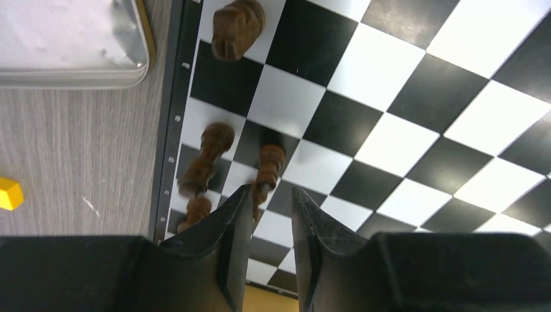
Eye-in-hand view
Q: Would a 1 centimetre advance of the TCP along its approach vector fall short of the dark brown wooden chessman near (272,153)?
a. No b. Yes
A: b. Yes
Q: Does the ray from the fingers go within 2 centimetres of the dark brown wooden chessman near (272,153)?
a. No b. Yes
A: b. Yes
